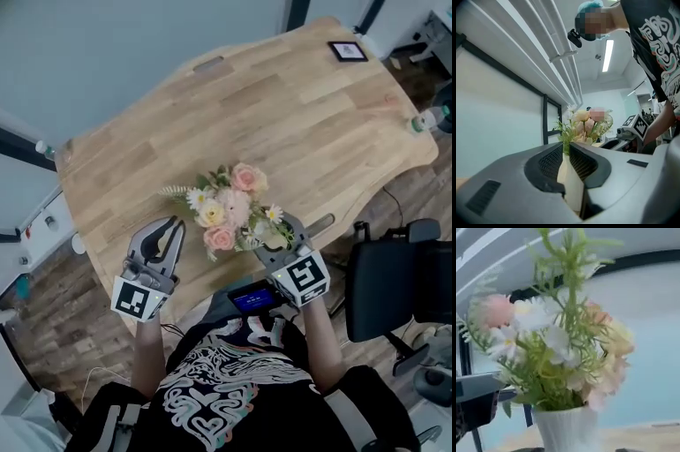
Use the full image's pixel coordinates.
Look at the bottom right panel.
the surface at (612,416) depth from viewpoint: 0.907 meters
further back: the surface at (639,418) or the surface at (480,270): the surface at (480,270)
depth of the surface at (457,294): 1.295 meters
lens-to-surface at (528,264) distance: 1.028 meters
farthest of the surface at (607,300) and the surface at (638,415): the surface at (607,300)
